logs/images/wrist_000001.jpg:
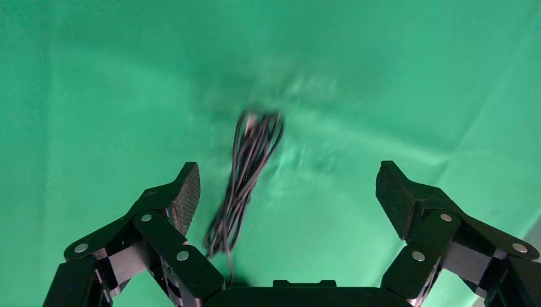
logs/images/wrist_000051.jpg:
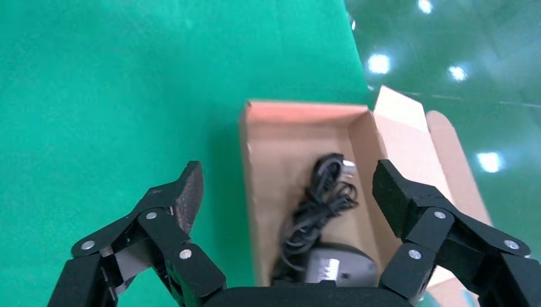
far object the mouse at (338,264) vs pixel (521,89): pixel (521,89)
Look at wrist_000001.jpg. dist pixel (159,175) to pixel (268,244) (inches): 4.5
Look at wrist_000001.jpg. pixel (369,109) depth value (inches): 8.7
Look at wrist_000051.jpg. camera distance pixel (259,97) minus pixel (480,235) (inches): 11.6
